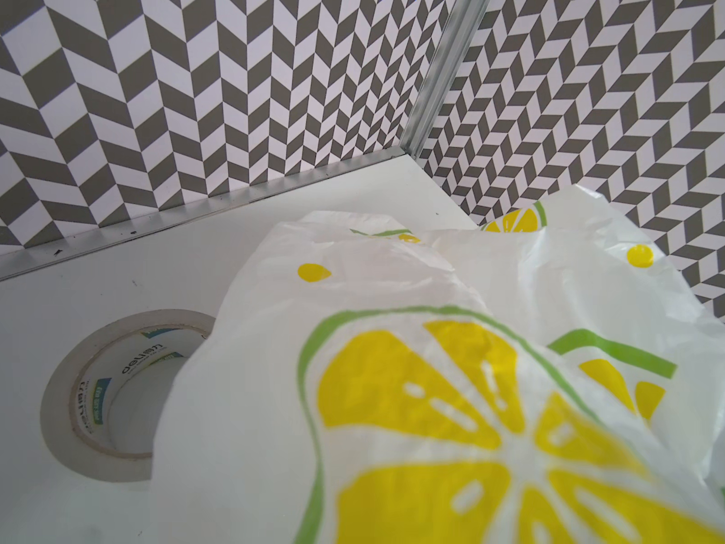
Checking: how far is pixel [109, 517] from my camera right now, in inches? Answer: Approximately 7.6 inches.
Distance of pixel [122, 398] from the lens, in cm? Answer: I'd estimate 22.5 centimeters.
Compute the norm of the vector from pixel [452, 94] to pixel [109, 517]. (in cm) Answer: I'd say 60.3 centimeters.
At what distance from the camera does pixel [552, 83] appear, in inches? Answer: Looks like 15.9 inches.
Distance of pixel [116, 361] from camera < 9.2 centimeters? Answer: No
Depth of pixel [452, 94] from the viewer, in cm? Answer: 50.4 centimeters.
